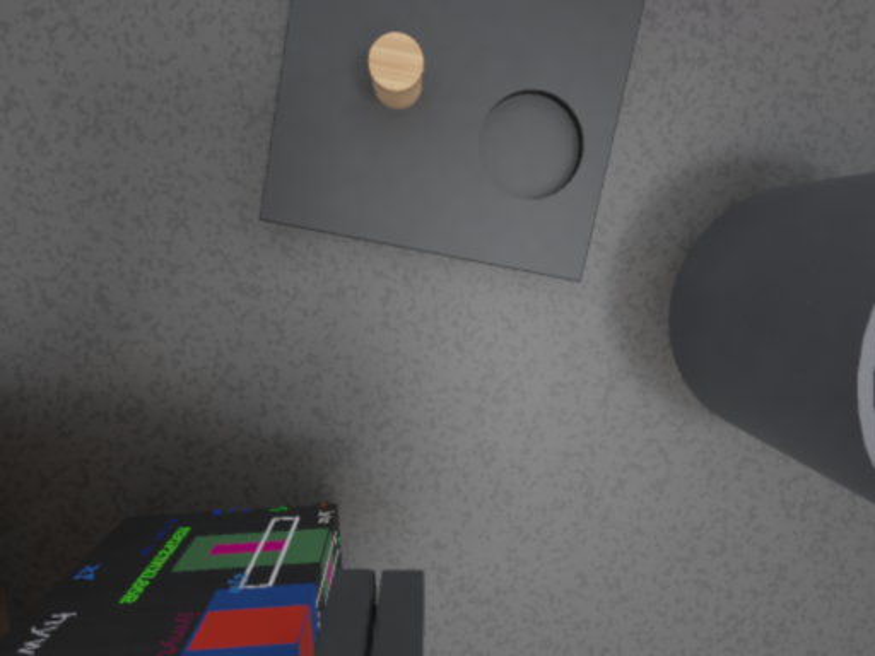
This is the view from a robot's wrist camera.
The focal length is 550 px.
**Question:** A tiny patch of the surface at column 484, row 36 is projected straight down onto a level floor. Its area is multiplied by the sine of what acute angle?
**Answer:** approximately 90°

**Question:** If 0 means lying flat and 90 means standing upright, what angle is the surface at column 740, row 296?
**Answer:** approximately 90°

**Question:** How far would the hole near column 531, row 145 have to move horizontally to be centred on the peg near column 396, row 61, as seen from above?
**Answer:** approximately 4.2 cm

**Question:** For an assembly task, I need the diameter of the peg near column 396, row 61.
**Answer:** approximately 1.4 cm

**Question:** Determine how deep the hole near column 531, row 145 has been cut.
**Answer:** approximately 0.5 cm

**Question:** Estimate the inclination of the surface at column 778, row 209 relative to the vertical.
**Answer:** approximately 0°

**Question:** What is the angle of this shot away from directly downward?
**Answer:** approximately 9°

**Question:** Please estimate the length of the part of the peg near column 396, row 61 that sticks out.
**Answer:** approximately 1.9 cm

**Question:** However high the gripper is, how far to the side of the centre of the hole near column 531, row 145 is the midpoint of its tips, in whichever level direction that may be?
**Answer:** approximately 11.5 cm

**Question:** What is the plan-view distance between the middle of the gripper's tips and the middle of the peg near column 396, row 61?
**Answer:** approximately 12.3 cm

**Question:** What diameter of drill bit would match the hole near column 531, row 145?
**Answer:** approximately 3.1 cm

